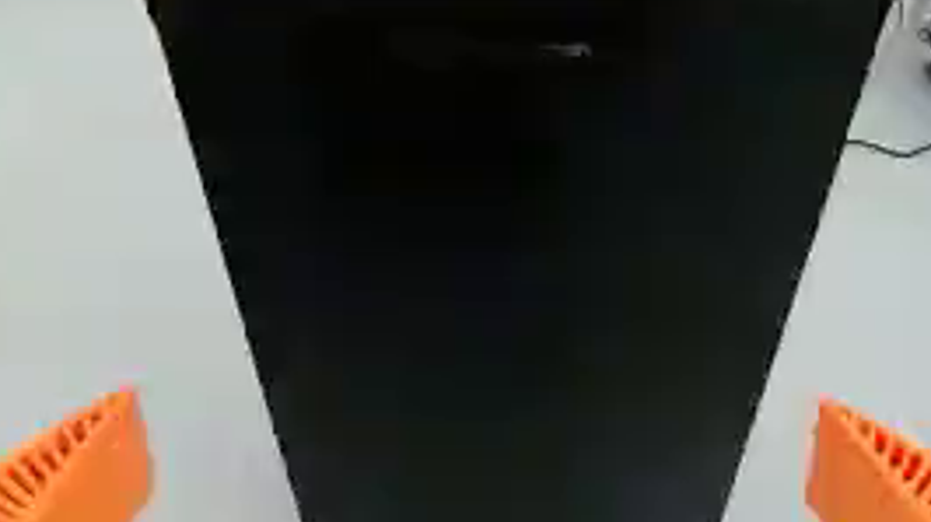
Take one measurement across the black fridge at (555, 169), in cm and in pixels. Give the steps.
Real size ≈ 46.6 cm
Edges: (216, 232), (852, 114)
Apparent size = √((852 − 216)² + (232 − 114)²) = 647 px
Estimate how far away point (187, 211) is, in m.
1.584
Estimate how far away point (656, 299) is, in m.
0.692
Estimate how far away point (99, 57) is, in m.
2.020
